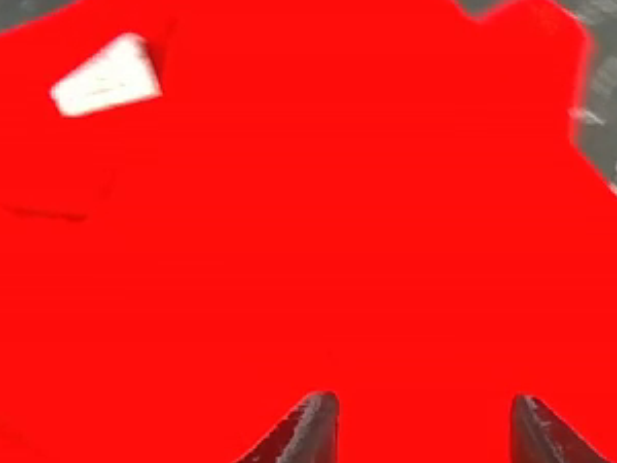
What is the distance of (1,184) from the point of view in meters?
0.246

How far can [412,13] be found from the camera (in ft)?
0.815

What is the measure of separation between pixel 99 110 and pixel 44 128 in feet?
0.056

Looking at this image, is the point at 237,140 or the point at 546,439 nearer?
the point at 546,439

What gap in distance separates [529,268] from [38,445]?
0.475 ft

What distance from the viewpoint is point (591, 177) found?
23.8cm

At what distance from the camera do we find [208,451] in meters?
0.220

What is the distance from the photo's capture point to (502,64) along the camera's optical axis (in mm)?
245

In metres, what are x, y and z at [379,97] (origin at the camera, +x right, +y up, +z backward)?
(0.021, 0.039, -0.242)

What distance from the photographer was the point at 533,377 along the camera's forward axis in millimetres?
224

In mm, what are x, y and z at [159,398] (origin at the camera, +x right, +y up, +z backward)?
(-40, -46, -224)

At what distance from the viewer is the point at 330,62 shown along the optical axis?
9.71 inches

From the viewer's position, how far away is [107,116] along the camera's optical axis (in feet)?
0.809

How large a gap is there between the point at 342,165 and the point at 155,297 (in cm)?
6.4

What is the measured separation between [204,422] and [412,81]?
11.5cm

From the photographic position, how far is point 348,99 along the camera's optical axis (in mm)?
243

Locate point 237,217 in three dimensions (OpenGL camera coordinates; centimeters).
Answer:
(-1.9, 0.4, -23.5)

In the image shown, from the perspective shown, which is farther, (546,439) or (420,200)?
(420,200)

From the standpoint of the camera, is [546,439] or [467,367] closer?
[546,439]

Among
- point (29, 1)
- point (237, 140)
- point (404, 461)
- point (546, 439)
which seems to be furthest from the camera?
point (29, 1)

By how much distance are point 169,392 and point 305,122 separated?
0.086m

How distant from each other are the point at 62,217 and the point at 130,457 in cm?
7.0

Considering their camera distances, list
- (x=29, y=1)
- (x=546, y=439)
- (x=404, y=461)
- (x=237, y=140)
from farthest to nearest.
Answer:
(x=29, y=1)
(x=237, y=140)
(x=404, y=461)
(x=546, y=439)
